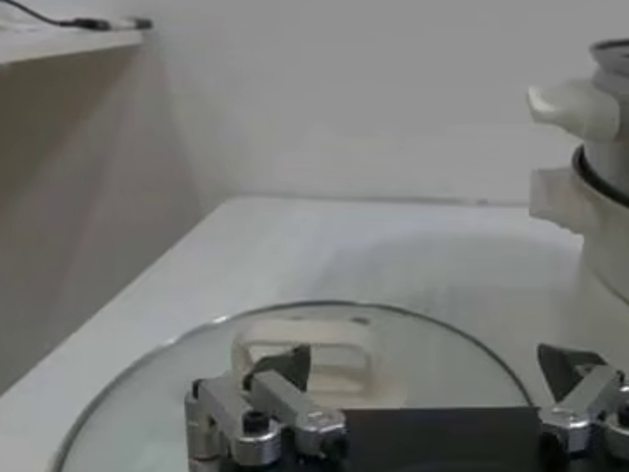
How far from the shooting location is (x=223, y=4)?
682 millimetres

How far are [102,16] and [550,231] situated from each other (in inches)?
23.44

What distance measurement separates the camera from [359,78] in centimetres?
67.5

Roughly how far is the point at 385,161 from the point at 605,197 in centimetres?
43.3

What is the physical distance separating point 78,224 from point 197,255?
324 millimetres

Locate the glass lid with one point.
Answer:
(359, 331)

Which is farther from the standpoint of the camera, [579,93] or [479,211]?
[479,211]

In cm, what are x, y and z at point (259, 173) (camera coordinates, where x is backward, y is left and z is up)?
(-75.6, 6.9, 8.2)

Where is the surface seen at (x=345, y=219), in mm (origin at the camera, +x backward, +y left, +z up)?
(-673, -39, 19)

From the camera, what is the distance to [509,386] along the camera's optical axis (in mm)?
368

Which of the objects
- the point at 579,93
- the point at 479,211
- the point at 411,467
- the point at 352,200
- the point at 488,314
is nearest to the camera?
the point at 411,467

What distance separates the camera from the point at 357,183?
0.728 metres

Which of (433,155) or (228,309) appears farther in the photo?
(433,155)

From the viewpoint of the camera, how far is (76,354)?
459 mm

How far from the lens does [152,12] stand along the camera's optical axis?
70.8cm

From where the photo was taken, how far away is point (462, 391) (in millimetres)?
369

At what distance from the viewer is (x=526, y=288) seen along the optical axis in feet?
1.627

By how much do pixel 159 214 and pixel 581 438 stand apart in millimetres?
730
